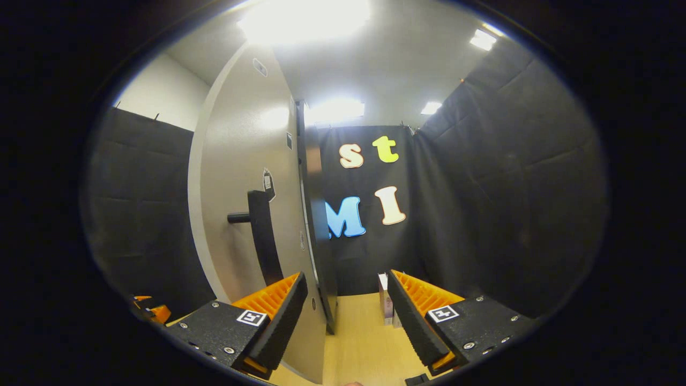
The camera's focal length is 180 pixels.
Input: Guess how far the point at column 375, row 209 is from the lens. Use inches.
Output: 45.3 in.
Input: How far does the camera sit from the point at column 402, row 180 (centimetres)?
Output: 122.0 cm.
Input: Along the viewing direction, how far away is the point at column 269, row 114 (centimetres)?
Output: 26.2 cm.
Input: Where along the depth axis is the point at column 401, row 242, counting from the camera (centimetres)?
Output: 106.8 cm.
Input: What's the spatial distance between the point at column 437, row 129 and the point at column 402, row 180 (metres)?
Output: 0.505 m.
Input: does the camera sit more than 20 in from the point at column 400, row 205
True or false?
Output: True.
